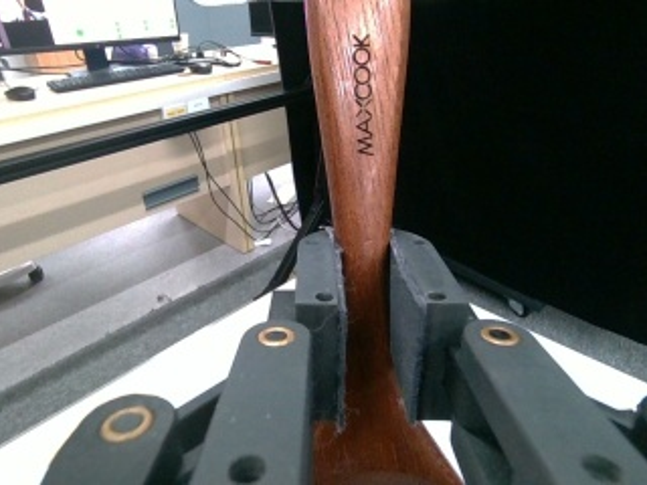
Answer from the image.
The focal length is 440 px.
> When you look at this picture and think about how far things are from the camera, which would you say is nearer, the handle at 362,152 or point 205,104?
The handle at 362,152.
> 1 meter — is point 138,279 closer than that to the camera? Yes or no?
No.
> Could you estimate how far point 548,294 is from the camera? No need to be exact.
1.2 meters.
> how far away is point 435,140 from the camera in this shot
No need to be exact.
1.2 meters.
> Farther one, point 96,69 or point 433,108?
Point 96,69.
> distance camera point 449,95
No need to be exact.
1.1 meters.
